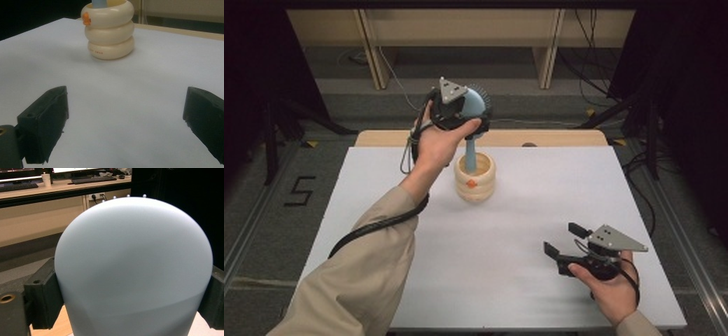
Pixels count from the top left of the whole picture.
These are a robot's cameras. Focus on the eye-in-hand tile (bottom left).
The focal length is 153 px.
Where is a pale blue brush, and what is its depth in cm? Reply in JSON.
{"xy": [133, 269], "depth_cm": 6.6}
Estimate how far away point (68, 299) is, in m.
0.08
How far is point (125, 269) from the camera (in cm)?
6.6
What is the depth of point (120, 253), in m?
0.07
